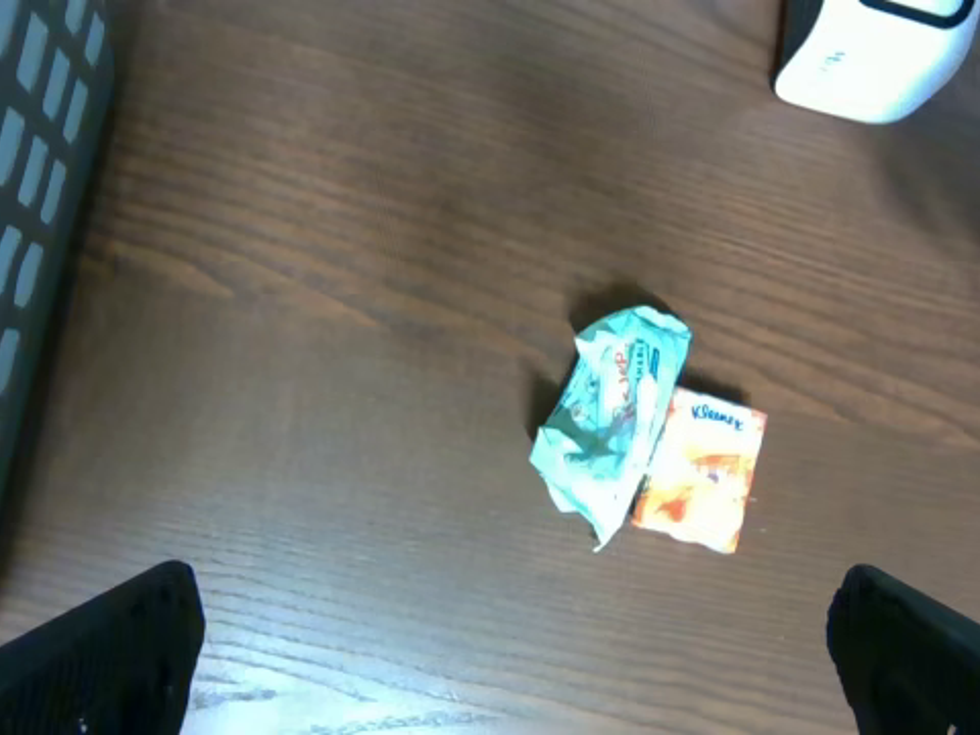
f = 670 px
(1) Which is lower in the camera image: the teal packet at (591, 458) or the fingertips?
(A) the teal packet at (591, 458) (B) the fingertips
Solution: B
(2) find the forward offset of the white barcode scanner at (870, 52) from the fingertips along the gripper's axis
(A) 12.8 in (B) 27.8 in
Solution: A
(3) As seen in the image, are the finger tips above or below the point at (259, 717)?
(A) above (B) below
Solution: A
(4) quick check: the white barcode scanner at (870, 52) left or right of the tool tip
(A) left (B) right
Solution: B
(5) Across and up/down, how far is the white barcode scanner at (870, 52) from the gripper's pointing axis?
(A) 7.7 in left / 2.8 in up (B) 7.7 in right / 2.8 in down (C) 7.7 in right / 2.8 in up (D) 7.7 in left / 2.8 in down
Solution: C
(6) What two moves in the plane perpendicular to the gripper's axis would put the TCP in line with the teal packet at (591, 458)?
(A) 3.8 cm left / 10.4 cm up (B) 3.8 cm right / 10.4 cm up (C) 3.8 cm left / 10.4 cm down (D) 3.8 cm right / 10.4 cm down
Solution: D
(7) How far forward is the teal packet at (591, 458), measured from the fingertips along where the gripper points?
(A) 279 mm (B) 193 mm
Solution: B
